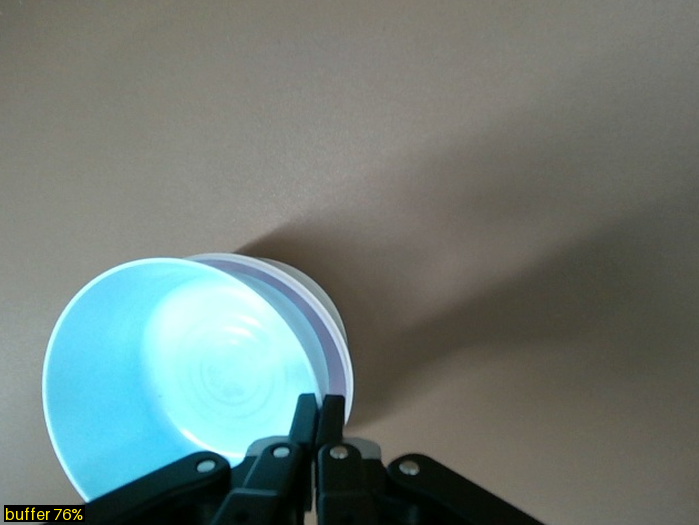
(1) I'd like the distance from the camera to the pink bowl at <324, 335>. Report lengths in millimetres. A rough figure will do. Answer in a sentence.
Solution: Relative to the camera, the pink bowl at <324, 335> sits at a depth of 180 mm.
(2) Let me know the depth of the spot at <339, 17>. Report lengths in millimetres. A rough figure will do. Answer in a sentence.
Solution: The photo places the spot at <339, 17> at a depth of 207 mm.
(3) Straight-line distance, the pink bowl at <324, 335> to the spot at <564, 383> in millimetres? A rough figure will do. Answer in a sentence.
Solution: From the pink bowl at <324, 335> to the spot at <564, 383> it is 133 mm.
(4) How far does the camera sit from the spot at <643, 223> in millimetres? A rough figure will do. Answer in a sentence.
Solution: Looking through the camera, the spot at <643, 223> is about 200 mm away.
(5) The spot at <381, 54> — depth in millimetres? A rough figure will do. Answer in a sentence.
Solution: Judging by eye, the spot at <381, 54> is 207 mm from the camera.
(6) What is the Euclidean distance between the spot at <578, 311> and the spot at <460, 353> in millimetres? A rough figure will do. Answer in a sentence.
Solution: The distance separating the spot at <578, 311> and the spot at <460, 353> is roughly 63 mm.
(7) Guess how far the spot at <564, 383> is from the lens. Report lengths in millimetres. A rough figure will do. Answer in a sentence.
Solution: The distance between the lens and the spot at <564, 383> is 221 mm.
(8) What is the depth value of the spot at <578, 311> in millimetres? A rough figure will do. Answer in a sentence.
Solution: The camera is separated from the spot at <578, 311> by 213 mm.
